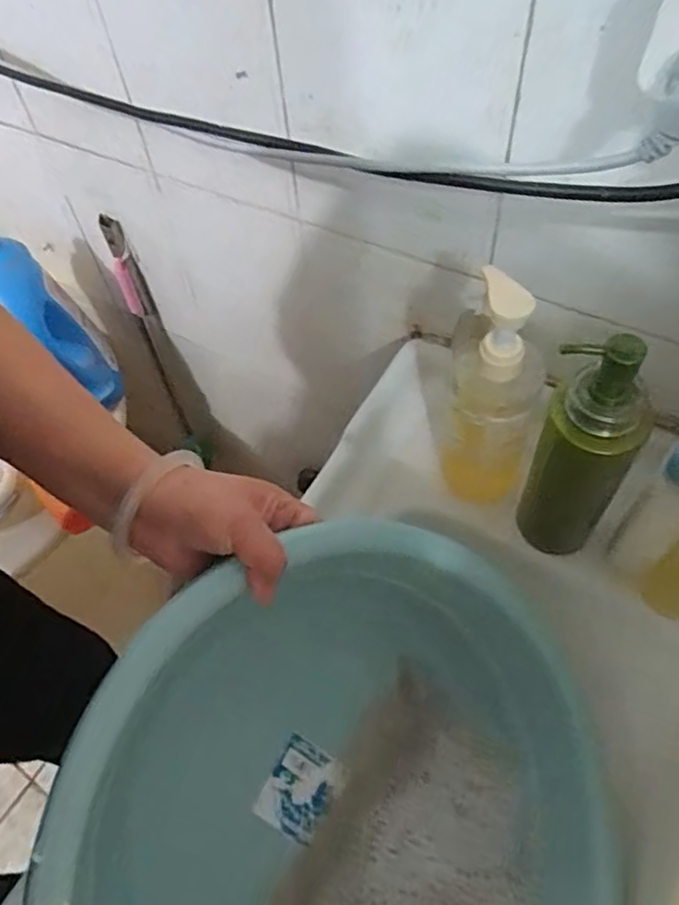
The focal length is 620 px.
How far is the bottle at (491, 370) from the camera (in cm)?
49.2
